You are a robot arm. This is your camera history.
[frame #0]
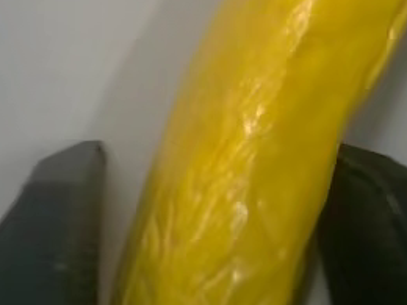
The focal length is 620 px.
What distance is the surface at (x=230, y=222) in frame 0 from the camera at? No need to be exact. Around 72 mm.
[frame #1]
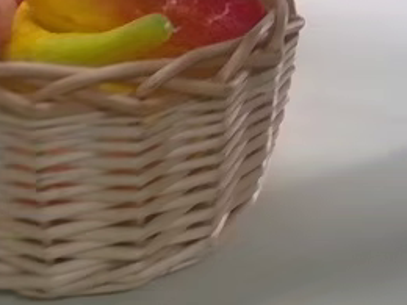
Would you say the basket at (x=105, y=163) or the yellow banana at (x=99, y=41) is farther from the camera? My answer is the yellow banana.
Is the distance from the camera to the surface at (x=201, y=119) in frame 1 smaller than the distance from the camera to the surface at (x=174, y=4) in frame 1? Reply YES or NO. YES.
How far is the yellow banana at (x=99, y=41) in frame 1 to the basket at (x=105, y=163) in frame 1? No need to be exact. Looks like 58 mm.
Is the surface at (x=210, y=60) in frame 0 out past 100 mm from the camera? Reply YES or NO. NO.
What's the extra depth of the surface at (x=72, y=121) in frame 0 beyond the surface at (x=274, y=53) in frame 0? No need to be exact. By about 24 mm.
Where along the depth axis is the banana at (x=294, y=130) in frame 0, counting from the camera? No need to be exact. Estimated at 77 mm.
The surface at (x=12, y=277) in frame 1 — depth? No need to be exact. 231 mm, roughly.
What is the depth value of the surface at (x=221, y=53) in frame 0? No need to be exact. Roughly 82 mm.
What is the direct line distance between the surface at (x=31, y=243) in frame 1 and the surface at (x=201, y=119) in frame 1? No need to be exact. 76 mm or so.
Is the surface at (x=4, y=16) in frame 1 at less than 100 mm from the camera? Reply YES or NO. NO.
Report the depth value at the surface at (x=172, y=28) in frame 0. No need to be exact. About 104 mm.
